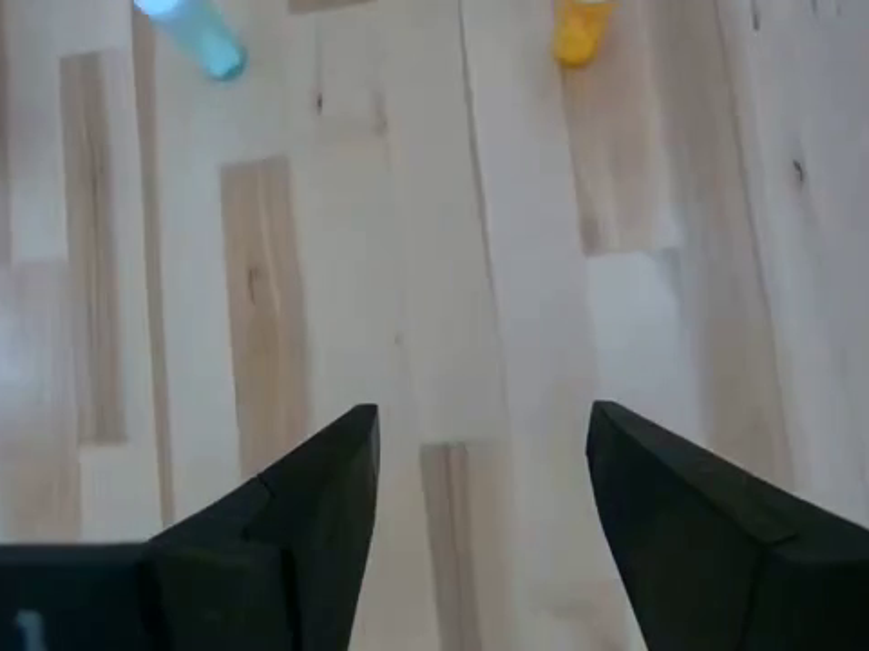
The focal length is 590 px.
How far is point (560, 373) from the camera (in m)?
0.274
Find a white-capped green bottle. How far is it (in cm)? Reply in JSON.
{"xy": [216, 51], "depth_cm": 28.7}
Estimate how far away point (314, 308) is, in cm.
29.1
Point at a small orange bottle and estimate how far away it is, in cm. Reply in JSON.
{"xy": [574, 33], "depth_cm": 26.2}
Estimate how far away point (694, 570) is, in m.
0.070
